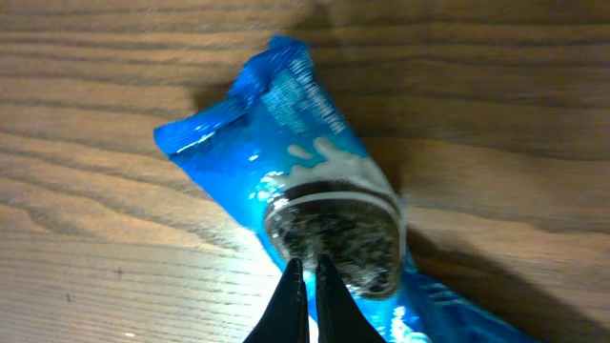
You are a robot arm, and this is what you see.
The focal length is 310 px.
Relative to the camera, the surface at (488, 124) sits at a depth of 105 mm.
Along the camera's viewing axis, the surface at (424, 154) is 111 mm out.
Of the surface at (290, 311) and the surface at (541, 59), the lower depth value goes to the surface at (290, 311).
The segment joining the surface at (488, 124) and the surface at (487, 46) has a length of 26 mm.
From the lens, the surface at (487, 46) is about 100 mm away.
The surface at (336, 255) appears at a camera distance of 93 mm.
